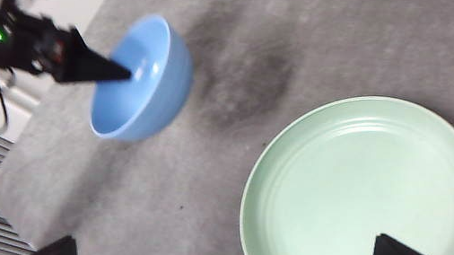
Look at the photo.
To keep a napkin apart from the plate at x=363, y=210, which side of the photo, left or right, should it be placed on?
Left
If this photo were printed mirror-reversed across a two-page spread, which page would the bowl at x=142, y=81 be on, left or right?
Right
